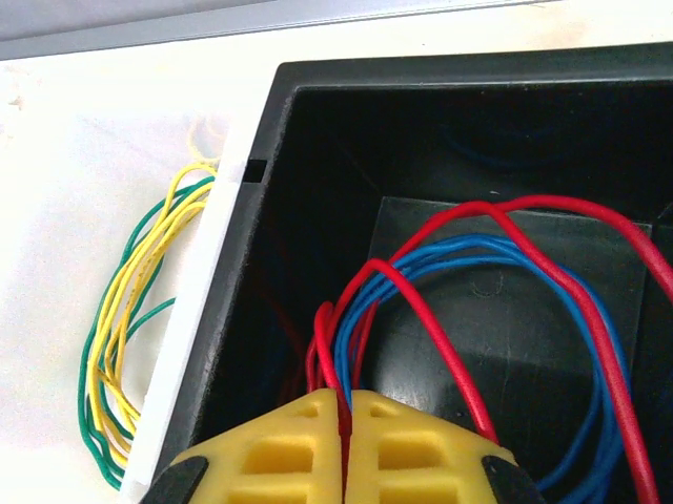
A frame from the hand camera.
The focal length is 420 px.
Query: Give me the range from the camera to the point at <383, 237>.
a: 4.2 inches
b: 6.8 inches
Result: b
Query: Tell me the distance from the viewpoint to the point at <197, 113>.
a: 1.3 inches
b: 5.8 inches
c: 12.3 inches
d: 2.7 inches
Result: b
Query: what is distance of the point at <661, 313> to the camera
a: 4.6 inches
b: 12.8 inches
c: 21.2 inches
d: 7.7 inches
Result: a
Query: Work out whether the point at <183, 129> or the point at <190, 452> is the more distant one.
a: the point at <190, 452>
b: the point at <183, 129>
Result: b
